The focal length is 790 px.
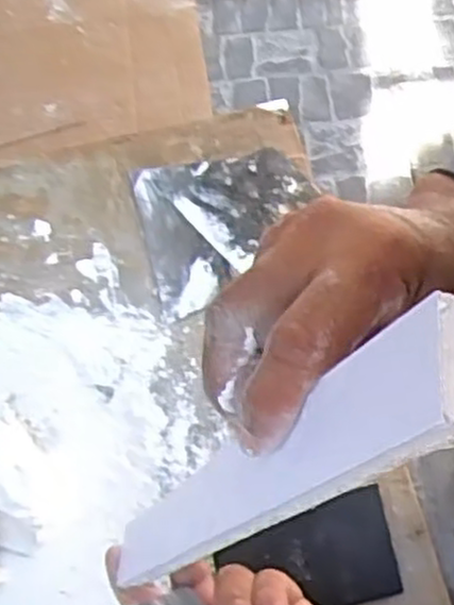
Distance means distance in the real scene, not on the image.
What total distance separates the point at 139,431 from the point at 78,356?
7.7 centimetres

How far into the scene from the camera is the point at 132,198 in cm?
67.4

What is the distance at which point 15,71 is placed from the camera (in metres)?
0.751

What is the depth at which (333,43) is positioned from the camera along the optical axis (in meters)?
0.757

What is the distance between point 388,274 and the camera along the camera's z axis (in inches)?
9.88

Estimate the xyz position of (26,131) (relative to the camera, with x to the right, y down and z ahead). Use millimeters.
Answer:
(-184, -159, 734)

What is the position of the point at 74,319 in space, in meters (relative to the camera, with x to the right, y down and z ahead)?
(-0.117, 0.011, 0.630)

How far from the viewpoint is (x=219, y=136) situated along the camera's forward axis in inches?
27.13

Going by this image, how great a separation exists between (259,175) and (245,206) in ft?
0.111

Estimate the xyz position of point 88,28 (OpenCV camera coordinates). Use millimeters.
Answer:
(-138, -275, 781)

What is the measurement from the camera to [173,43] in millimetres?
763

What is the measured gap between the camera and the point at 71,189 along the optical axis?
0.687 metres

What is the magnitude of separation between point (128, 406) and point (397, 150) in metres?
0.317

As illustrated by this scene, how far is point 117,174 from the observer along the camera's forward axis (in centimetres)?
68.7

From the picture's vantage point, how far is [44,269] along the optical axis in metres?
0.653

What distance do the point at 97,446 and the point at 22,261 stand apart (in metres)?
0.171
